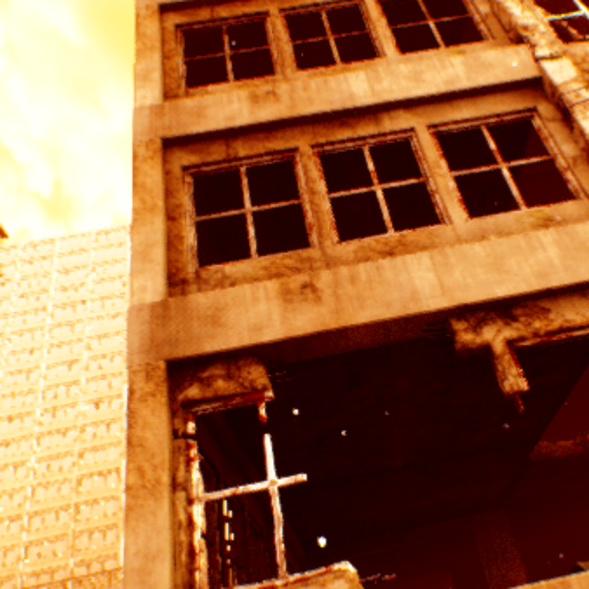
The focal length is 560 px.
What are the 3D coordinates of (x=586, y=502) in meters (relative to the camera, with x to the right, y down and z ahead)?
(8.01, 5.71, 14.17)

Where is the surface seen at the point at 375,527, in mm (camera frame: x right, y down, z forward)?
(1904, 5383, 12397)

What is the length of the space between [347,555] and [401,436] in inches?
250

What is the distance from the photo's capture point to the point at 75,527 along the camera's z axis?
58879 mm

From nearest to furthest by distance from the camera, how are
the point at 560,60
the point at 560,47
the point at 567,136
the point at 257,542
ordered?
the point at 567,136, the point at 560,60, the point at 560,47, the point at 257,542

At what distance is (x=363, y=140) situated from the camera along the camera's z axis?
6.63 m

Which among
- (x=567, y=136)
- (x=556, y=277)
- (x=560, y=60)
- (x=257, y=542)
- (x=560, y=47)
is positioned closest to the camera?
(x=556, y=277)

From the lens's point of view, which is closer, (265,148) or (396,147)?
(265,148)

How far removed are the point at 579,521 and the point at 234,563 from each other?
1454 centimetres

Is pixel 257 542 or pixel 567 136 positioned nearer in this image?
pixel 567 136

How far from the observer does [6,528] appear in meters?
60.1

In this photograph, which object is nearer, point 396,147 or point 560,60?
point 560,60

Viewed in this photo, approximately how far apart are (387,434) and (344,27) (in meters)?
6.59

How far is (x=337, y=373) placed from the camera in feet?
20.3

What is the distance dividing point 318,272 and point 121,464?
206ft

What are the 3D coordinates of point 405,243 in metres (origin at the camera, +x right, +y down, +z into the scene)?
(1.14, -0.50, 5.58)

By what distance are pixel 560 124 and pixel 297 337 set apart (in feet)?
13.4

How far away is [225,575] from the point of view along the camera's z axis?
18.3 ft

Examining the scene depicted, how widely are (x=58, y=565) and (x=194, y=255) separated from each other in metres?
62.1

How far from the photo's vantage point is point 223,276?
563 centimetres

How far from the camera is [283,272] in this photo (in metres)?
5.56

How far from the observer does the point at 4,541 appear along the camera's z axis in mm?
59137

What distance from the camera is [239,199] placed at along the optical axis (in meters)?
8.03
